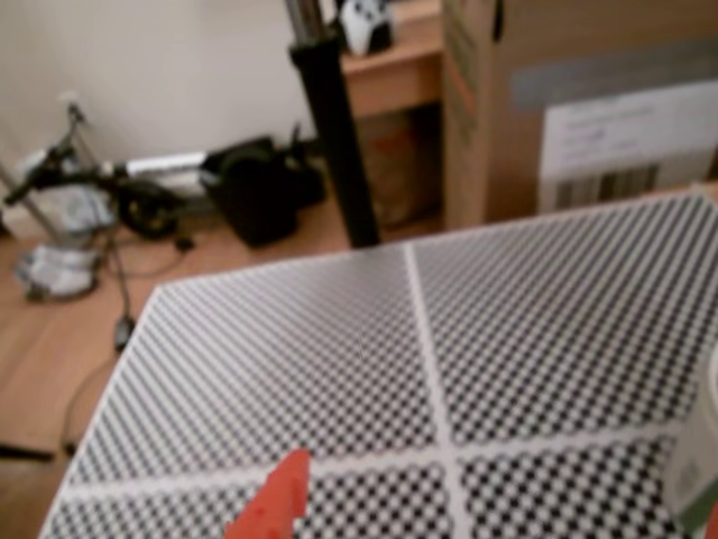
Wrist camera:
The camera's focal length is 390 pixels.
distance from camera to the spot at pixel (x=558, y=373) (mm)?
It's about 261 mm away.
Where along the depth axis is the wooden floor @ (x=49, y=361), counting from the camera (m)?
1.361 m from the camera.
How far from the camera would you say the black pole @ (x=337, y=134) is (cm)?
32.5 cm.
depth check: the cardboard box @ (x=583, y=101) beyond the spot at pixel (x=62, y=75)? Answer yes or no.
no
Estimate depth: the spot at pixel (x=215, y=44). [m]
It's 1.508 m away.
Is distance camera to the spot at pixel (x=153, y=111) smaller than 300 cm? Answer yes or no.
yes
